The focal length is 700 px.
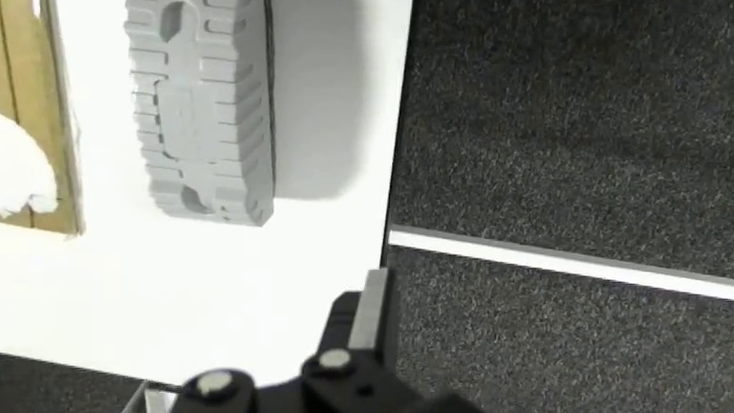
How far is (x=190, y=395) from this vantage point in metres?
0.11

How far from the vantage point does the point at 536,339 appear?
1.34 metres

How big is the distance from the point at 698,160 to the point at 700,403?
54.7 cm

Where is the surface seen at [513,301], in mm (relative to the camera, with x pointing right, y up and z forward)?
(284, -184, 1314)

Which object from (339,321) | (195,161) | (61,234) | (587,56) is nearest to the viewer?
(339,321)

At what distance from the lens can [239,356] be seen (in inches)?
19.21

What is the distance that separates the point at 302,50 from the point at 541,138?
854mm

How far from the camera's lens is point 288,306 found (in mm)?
457

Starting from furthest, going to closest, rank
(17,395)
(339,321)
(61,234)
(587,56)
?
1. (17,395)
2. (587,56)
3. (61,234)
4. (339,321)

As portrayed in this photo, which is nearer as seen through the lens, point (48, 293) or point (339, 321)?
point (339, 321)

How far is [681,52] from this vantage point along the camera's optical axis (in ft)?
3.39

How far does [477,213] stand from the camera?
4.108 ft

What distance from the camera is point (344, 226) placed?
41.7cm

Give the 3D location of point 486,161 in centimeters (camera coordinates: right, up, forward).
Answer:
(21.1, 8.0, 120.4)

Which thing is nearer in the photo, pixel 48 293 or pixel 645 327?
pixel 48 293

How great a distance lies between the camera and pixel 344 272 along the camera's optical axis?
433mm

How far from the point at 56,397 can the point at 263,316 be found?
58.05 inches

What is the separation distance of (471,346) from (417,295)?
157mm

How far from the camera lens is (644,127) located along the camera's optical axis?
1.10m

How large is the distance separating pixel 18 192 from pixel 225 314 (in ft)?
0.46

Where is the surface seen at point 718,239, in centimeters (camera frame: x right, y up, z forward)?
(62.0, -5.8, 116.0)

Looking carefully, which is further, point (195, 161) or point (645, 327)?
point (645, 327)

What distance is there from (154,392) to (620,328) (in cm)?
93.2
